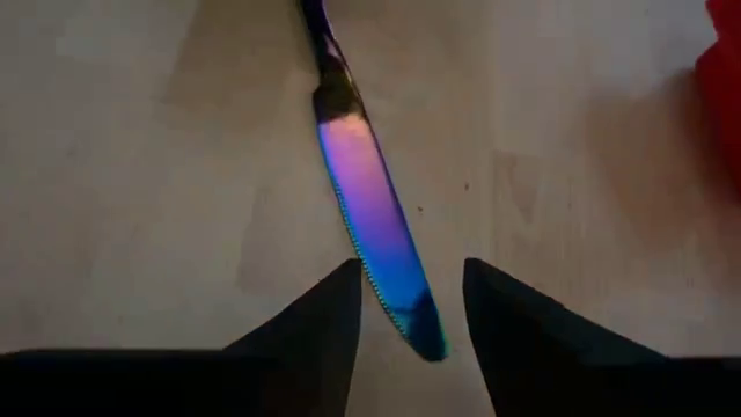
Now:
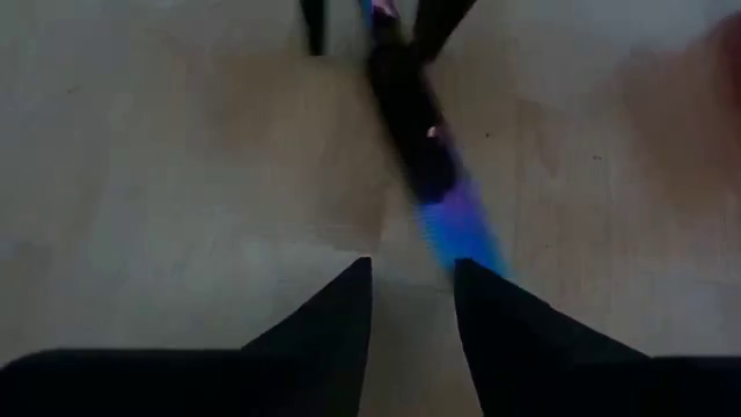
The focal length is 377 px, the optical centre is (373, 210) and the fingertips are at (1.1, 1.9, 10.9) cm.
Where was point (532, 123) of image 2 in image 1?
[506, 171]
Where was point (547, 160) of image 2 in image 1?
[522, 205]
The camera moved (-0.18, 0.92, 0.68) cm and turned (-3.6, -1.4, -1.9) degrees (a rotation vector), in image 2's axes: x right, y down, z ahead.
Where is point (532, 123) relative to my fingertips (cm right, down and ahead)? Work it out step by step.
Match in image 1: (506, 171)
Lens distortion: small
Without the rotation = (506, 171) rotated by (3.6, 1.4, 1.9) degrees = (519, 151)
Shift in y = 151 − 123 = 28 px
Pixels from centre = 151 − 210 = -59 px
Depth = (focal length × move down − pixels from centre × move ahead) ÷ shift = (377 × 0.92 − (-59) × 0.68) ÷ 28 = (346.84 − (-40.12)) ÷ 28 = 386.96 ÷ 28 = 13.8 cm
Right of the camera = (x − centre x) × depth ÷ focal length = (532 − 373) × 13.8 ÷ 377 = 5.8 cm
Down from the camera = (y − centre y) × depth ÷ focal length = (123 − 210) × 13.8 ÷ 377 = -3.2 cm
Offset = (right, down, depth) − fingertips = (5.8, -3.2, 13.8) − (1.1, 1.9, 10.9) = (4.7, -5.1, 2.9) cm
Is that point where the fingertips would close? no
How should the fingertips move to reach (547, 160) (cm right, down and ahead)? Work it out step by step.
Match in image 1: (522, 205)
Lens distortion: small
Without the rotation = (522, 205) rotated by (3.6, 1.4, 1.9) degrees = (534, 186)
Shift in y = 186 − 160 = 26 px
Pixels from centre = 186 − 210 = -24 px
Depth = (focal length × move down − pixels from centre × move ahead) ÷ shift = (377 × 0.92 − (-24) × 0.68) ÷ 26 = (346.84 − (-16.32)) ÷ 26 = 363.16 ÷ 26 = 14.0 cm
Right of the camera = (x − centre x) × depth ÷ focal length = (547 − 373) × 14.0 ÷ 377 = 6.5 cm
Down from the camera = (y − centre y) × depth ÷ focal length = (160 − 210) × 14.0 ÷ 377 = -1.9 cm
Offset = (right, down, depth) − fingertips = (6.5, -1.9, 14.0) − (1.1, 1.9, 10.9) = (5.4, -3.8, 3.1) cm
Is that point where the fingertips would close? no
